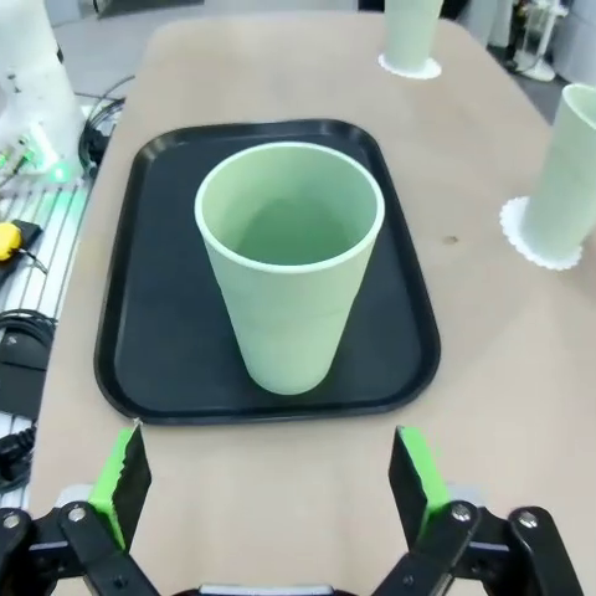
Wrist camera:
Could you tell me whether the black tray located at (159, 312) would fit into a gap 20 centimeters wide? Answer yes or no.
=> no
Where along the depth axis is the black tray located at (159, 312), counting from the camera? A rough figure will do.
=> about 36 centimeters
